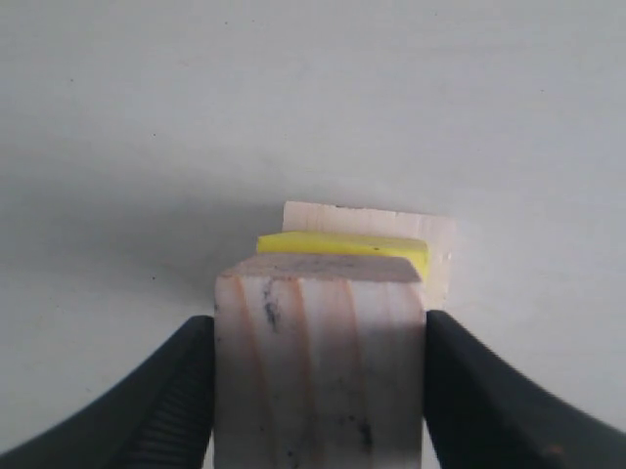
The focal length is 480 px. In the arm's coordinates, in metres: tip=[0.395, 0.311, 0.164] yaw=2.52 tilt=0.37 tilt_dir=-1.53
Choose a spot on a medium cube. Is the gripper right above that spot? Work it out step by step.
Medium cube: pixel (321, 362)
Going straight down, the gripper lands at: (317, 351)
Offset right in the picture ≈ 0.002 m
Offset up in the picture ≈ 0.002 m
Picture right, in the arm's axes = (cos(yaw), sin(yaw)) = (cos(2.52), sin(2.52)) = (-0.813, 0.582)
Picture up, in the arm's axes = (-sin(yaw), cos(yaw)) = (-0.582, -0.813)
Move = offset right * picture right + offset up * picture up = 0.002 * (-0.813, 0.582) + 0.002 * (-0.582, -0.813) = (-0.003, 0.000) m
New position = tip + move = (0.395, 0.311) + (-0.003, 0.000) = (0.392, 0.311) m
Length of the move = sqrt((-0.003)^2 + 0.000^2) = 0.003 m
Lined up (within 0.02 m)? 0.003 < 0.02, so yes
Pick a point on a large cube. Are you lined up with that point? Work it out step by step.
Large cube: pixel (441, 255)
Going straight down, the gripper lands at: (317, 351)
Offset right in the picture ≈ 0.035 m
Offset up in the picture ≈ 0.011 m
Picture right, in the arm's axes = (cos(yaw), sin(yaw)) = (cos(2.52), sin(2.52)) = (-0.813, 0.582)
Picture up, in the arm's axes = (-sin(yaw), cos(yaw)) = (-0.582, -0.813)
Move = offset right * picture right + offset up * picture up = 0.035 * (-0.813, 0.582) + 0.011 * (-0.582, -0.813) = (-0.035, 0.011) m
New position = tip + move = (0.395, 0.311) + (-0.035, 0.011) = (0.360, 0.322) m
Length of the move = sqrt((-0.035)^2 + 0.011^2) = 0.037 m
Lined up (within 0.02 m)? 0.037 >= 0.02, so no
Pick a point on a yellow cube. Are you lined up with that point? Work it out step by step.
Yellow cube: pixel (342, 245)
Going straight down, the gripper lands at: (317, 351)
Offset right in the picture ≈ -0.002 m
Offset up in the picture ≈ 0.020 m
Picture right, in the arm's axes = (cos(yaw), sin(yaw)) = (cos(2.52), sin(2.52)) = (-0.813, 0.582)
Picture up, in the arm's axes = (-sin(yaw), cos(yaw)) = (-0.582, -0.813)
Move = offset right * picture right + offset up * picture up = -0.002 * (-0.813, 0.582) + 0.020 * (-0.582, -0.813) = (-0.010, -0.017) m
New position = tip + move = (0.395, 0.311) + (-0.010, -0.017) = (0.385, 0.294) m
Length of the move = sqrt((-0.010)^2 + (-0.017)^2) = 0.01972 m
Lined up (within 0.02 m)? 0.01972 < 0.02, so yes
